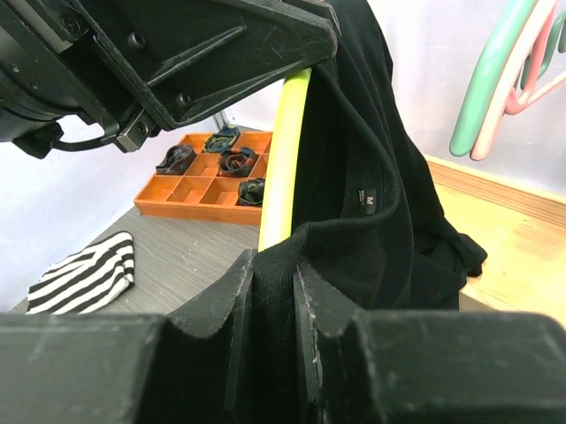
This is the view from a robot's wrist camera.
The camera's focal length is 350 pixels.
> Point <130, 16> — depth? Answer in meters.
Approximately 0.139m
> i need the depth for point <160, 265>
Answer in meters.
Approximately 0.687m
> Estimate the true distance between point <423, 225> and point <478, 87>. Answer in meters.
Approximately 0.166m
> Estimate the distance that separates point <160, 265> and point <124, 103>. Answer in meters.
Approximately 0.574m
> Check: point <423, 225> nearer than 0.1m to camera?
Nope
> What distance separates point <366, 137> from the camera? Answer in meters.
Approximately 0.178m
